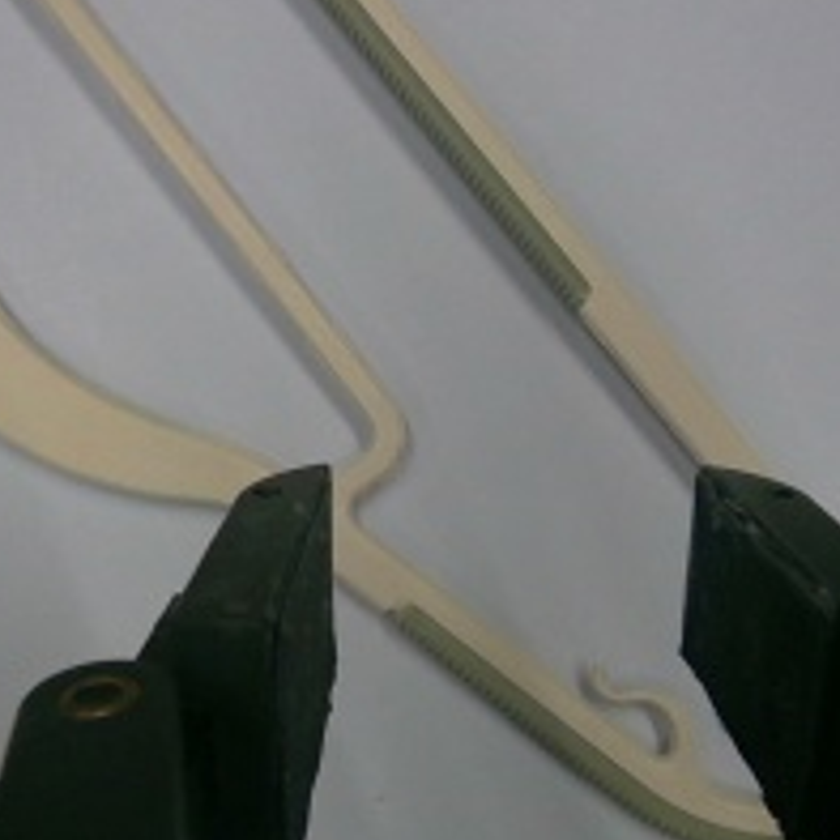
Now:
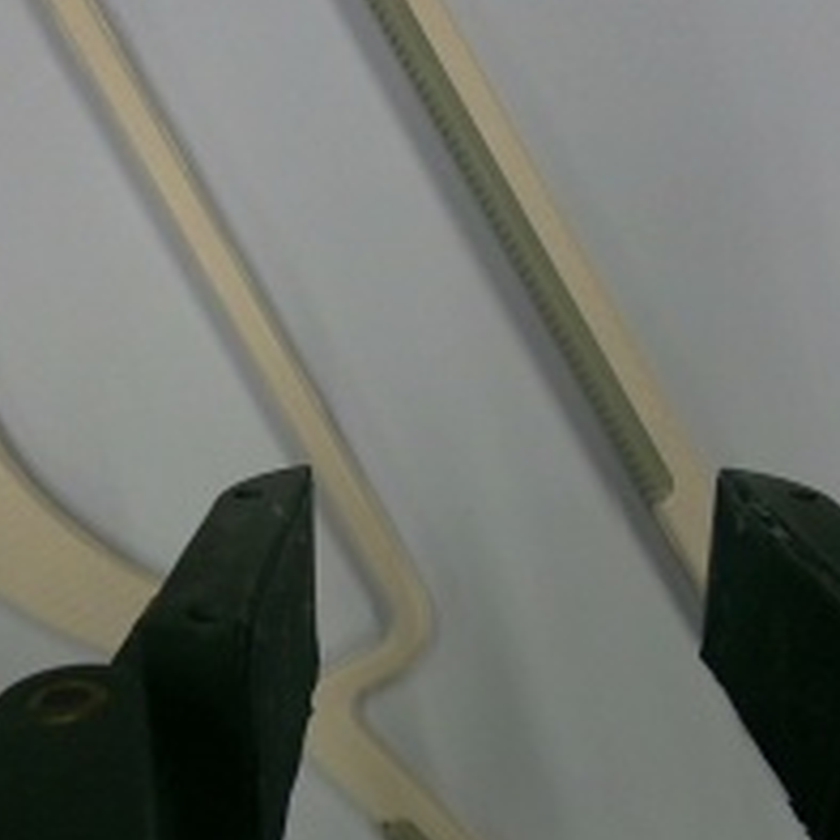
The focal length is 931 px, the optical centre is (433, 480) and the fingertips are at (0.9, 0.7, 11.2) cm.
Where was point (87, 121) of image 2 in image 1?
[61, 70]
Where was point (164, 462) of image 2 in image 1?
[163, 331]
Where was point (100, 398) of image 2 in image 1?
[100, 285]
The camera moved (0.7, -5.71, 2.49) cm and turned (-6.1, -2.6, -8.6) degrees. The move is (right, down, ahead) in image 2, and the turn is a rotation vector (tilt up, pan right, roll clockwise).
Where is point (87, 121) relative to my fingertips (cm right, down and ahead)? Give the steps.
Same point in image 1: (61, 70)
Lens distortion: small
Without the rotation = (61, 70) rotated by (6.1, 2.6, 8.6) degrees = (164, -98)
Disparity in y = -98 − 121 = -219 px
Pixels from centre = -98 − 480 = -578 px
Depth = (focal length × move down − pixels from centre × move ahead) ÷ disparity = (931 × (-5.71) − (-578) × 2.49) ÷ (-219) = (-5316.01 − (-1439.22)) ÷ (-219) = -3876.79 ÷ (-219) = 17.7 cm
Right of the camera = (x − centre x) × depth ÷ focal length = (87 − 433) × 17.7 ÷ 931 = -6.6 cm
Down from the camera = (y − centre y) × depth ÷ focal length = (121 − 480) × 17.7 ÷ 931 = -6.8 cm
Offset = (right, down, depth) − fingertips = (-6.6, -6.8, 17.7) − (0.9, 0.7, 11.2) = (-7.5, -7.5, 6.5) cm
Between the fingers? no
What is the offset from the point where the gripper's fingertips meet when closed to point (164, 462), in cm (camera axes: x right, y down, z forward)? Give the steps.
Same point in image 1: (163, 331)
Lens distortion: small
Without the rotation = (163, 331) rotated by (6.1, 2.6, 8.6) degrees = (235, 193)
Disparity in y = 193 − 462 = -269 px
Pixels from centre = 193 − 480 = -287 px
Depth = (focal length × move down − pixels from centre × move ahead) ÷ disparity = (931 × (-5.71) − (-287) × 2.49) ÷ (-269) = (-5316.01 − (-714.63)) ÷ (-269) = -4601.38 ÷ (-269) = 17.1 cm
Right of the camera = (x − centre x) × depth ÷ focal length = (164 − 433) × 17.1 ÷ 931 = -4.9 cm
Down from the camera = (y − centre y) × depth ÷ focal length = (462 − 480) × 17.1 ÷ 931 = -0.3 cm
Offset = (right, down, depth) − fingertips = (-4.9, -0.3, 17.1) − (0.9, 0.7, 11.2) = (-5.8, -1.0, 5.9) cm
Between the fingers? no
